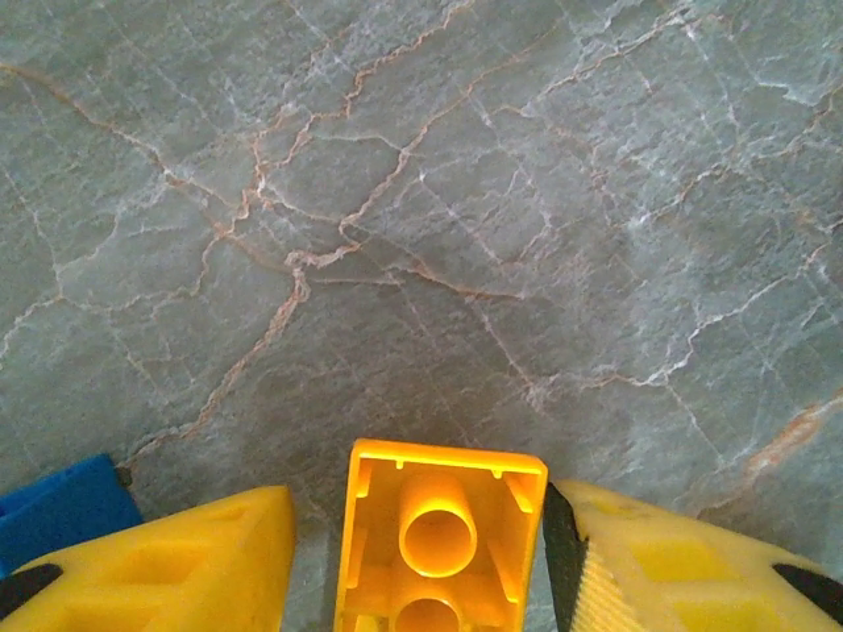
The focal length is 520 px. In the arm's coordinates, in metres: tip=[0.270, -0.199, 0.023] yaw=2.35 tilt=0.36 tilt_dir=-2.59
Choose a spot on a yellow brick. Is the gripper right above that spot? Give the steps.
Yellow brick: pixel (441, 526)
Spot straight below the gripper: (421, 508)
Gap right in the image ~ 0.003 m
Gap up in the image ~ -0.001 m
Image right, in the arm's axes = (cos(yaw), sin(yaw)) = (cos(2.35), sin(2.35)) = (-0.703, 0.711)
Image up, in the arm's axes = (-sin(yaw), cos(yaw)) = (-0.711, -0.703)
Move = gap right * image right + gap up * image up = 0.003 * (-0.703, 0.711) + (-0.001) * (-0.711, -0.703) = (-0.001, 0.003) m
Target = tip + move = (0.270, -0.199) + (-0.001, 0.003) = (0.269, -0.196) m
Distance to move = sqrt((-0.001)**2 + 0.003**2) = 0.003 m
Lined up (within 0.02 m)? 0.003 < 0.02, so yes
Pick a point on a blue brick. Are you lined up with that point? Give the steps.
Blue brick: pixel (59, 500)
Spot straight below the gripper: (421, 508)
Gap right in the image ~ -0.062 m
Gap up in the image ~ 0.005 m
Image right, in the arm's axes = (cos(yaw), sin(yaw)) = (cos(2.35), sin(2.35)) = (-0.703, 0.711)
Image up, in the arm's axes = (-sin(yaw), cos(yaw)) = (-0.711, -0.703)
Move = gap right * image right + gap up * image up = -0.062 * (-0.703, 0.711) + 0.005 * (-0.711, -0.703) = (0.040, -0.048) m
Target = tip + move = (0.270, -0.199) + (0.040, -0.048) = (0.310, -0.247) m
Distance to move = sqrt(0.040**2 + (-0.048)**2) = 0.062 m
Lined up (within 0.02 m)? 0.062 >= 0.02, so no
